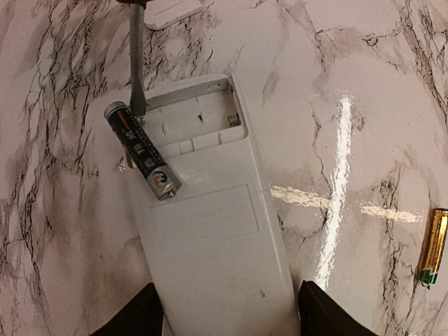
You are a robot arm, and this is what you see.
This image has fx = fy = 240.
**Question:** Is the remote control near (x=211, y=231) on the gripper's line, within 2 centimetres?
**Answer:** No

